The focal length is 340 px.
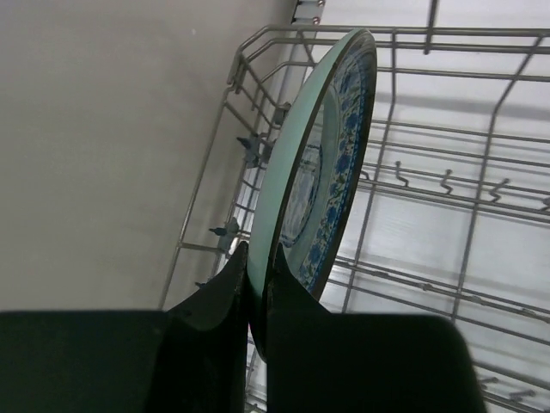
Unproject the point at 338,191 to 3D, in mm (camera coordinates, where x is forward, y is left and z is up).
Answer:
(218, -41, 12)

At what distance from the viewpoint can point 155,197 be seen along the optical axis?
31.6 centimetres

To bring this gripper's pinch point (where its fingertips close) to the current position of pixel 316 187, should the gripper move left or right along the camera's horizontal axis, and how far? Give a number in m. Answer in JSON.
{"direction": "right", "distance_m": 0.030}

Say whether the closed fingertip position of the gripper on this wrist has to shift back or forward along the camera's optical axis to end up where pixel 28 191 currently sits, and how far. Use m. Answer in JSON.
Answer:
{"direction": "forward", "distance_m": 0.062}

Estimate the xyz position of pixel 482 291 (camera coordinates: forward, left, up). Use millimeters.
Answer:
(363, -225, -89)

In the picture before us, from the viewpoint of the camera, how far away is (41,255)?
0.229 meters

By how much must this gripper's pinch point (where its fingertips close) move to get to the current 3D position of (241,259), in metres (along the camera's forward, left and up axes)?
(-0.029, 0.006, -0.001)

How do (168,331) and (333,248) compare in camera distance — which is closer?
(168,331)

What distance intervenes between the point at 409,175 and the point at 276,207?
348mm

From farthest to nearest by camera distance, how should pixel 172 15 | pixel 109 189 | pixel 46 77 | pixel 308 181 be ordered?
pixel 172 15, pixel 109 189, pixel 46 77, pixel 308 181

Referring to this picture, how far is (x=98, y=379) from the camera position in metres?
0.030

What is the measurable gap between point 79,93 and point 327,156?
174mm

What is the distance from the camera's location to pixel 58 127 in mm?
219

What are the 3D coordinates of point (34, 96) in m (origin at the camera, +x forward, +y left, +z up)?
(0.202, 0.145, 0.068)

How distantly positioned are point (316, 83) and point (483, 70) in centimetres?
40.4

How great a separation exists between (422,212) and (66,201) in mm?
357

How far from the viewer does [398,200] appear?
0.404m

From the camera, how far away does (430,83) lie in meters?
0.419

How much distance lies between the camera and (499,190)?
377 millimetres

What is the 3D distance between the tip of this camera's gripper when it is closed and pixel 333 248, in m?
0.087

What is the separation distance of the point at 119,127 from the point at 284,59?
29.8cm

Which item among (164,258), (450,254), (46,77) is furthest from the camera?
(450,254)

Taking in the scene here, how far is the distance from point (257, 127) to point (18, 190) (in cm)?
26.6

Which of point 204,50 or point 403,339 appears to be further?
point 204,50

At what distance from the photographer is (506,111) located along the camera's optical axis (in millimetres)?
390

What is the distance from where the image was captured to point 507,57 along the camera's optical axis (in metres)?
0.400
